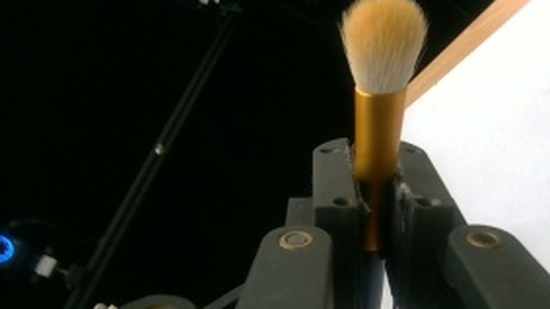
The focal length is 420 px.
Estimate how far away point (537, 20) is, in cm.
34.6
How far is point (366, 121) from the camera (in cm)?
9.3
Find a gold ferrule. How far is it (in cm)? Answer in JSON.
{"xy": [379, 107], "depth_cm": 8.9}
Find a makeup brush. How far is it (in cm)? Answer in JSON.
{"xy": [383, 28], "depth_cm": 7.8}
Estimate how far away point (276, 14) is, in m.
1.428
